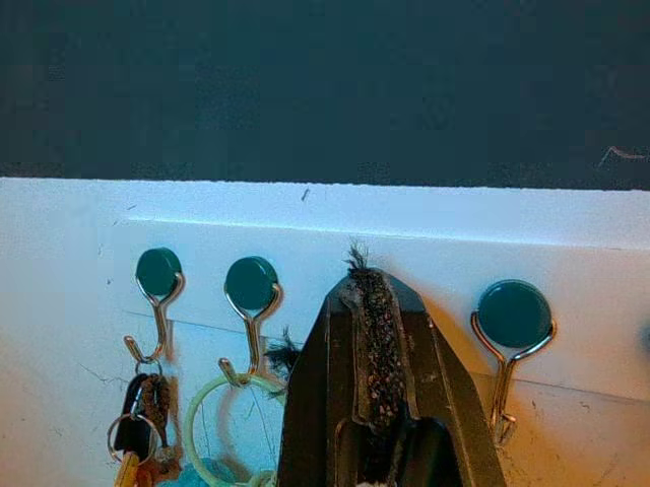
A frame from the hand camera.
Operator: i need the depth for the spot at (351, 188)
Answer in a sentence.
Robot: The depth at the spot at (351, 188) is 13.5 cm.
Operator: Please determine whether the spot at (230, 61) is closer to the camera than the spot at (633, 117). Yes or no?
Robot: no
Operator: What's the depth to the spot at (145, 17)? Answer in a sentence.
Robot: Looking through the camera, the spot at (145, 17) is about 16.6 cm away.
